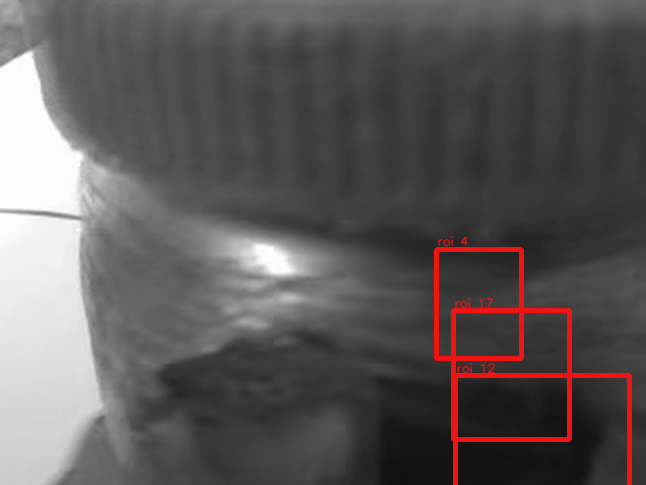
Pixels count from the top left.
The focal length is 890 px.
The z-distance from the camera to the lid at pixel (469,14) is 5 cm.
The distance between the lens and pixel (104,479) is 7 cm.
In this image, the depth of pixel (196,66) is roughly 5 cm.
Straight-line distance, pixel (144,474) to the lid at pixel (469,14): 4 cm.
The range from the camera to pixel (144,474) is 6 cm.
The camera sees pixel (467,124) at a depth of 5 cm.
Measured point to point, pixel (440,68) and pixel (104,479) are 4 cm apart.
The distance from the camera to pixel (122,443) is 6 cm.
